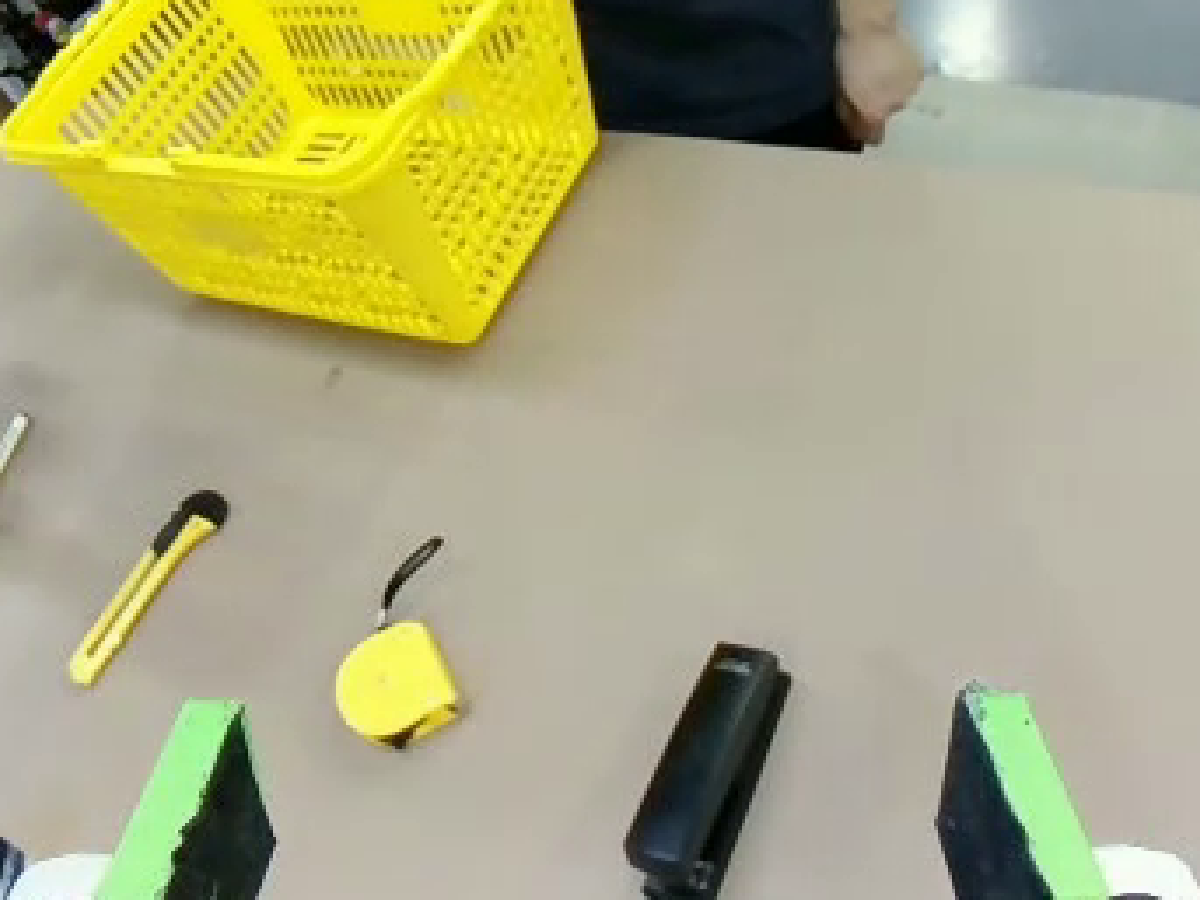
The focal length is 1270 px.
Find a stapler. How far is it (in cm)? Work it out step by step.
Position in the image: (708, 772)
Edge pixels: (660, 760), (753, 793)
Span in pixels = sqrt((753 - 660)**2 + (793 - 760)**2) = 99 px
Real span ~ 4.3 cm
Distance from the camera = focal length * real span / span in pixels = 1270 * 4.3 / 99 = 55.2 cm
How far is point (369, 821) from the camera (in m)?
0.599
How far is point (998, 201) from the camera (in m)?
0.714
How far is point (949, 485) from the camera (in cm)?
61.3
